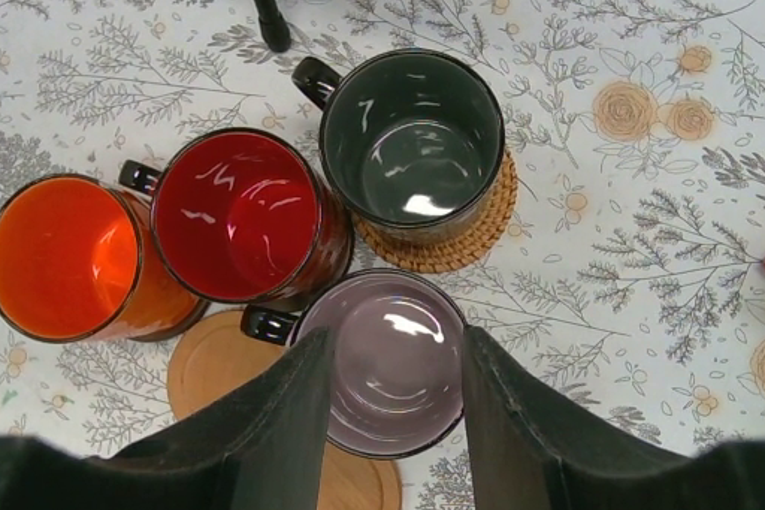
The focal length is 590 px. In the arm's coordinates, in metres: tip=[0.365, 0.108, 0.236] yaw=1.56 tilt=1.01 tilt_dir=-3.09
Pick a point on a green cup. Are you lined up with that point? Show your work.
Green cup: pixel (416, 139)
Where the gripper would land if it went straight down: (437, 343)
Offset right in the image ≈ -0.011 m
Offset up in the image ≈ 0.125 m
Image right, in the arm's axes = (cos(yaw), sin(yaw)) = (cos(1.56), sin(1.56)) = (0.011, 1.000)
Image up, in the arm's axes = (-sin(yaw), cos(yaw)) = (-1.000, 0.011)
Move = offset right × image right + offset up × image up = -0.011 × (0.011, 1.000) + 0.125 × (-1.000, 0.011) = (-0.125, -0.010) m
Target = tip + move = (0.365, 0.108) + (-0.125, -0.010) = (0.240, 0.098) m
Length of the move = √((-0.125)² + (-0.010)²) = 0.125 m
Lined up (within 0.02 m)? 0.125 ≥ 0.02, so no
